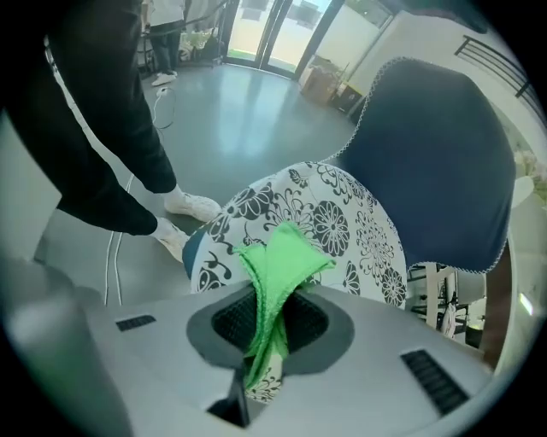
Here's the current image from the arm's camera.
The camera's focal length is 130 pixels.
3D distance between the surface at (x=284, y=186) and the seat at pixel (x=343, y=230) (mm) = 117
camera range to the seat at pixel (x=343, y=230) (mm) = 190
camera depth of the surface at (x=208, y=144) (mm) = 686
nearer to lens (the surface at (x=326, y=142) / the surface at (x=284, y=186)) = surface at (x=284, y=186)
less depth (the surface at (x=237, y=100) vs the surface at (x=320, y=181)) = surface at (x=320, y=181)
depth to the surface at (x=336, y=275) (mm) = 164
